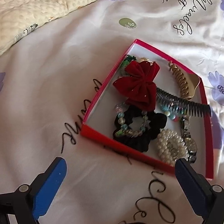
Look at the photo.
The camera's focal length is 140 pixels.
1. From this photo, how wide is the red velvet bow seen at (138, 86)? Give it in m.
About 0.067 m
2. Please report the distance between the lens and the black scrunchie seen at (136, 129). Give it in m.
About 0.190 m
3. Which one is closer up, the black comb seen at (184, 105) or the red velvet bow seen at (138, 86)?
The red velvet bow
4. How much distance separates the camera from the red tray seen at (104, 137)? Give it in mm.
About 153 mm
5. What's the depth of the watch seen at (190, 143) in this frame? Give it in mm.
About 216 mm
